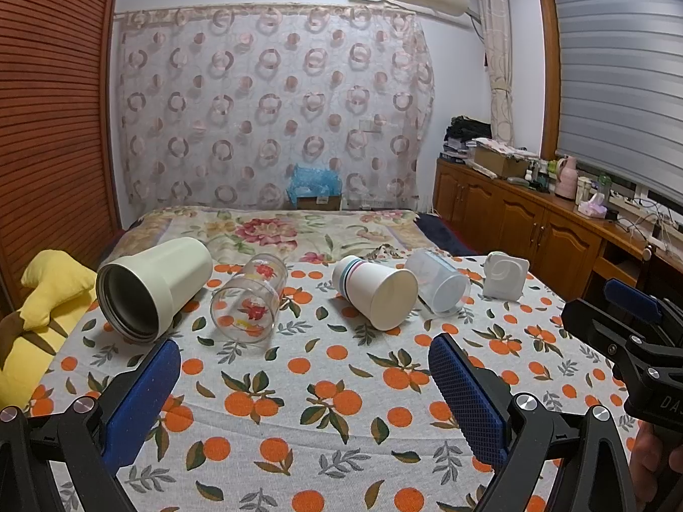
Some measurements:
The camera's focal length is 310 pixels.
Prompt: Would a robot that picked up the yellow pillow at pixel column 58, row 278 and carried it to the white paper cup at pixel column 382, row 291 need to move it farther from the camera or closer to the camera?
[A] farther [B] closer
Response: [B] closer

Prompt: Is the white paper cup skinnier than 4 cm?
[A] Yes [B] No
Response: [B] No

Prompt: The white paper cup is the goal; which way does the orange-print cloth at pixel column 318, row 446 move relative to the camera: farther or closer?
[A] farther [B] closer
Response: [A] farther

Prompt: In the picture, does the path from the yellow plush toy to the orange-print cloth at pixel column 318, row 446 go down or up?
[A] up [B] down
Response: [B] down

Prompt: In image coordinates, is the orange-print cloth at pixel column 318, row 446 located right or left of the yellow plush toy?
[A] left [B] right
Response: [B] right

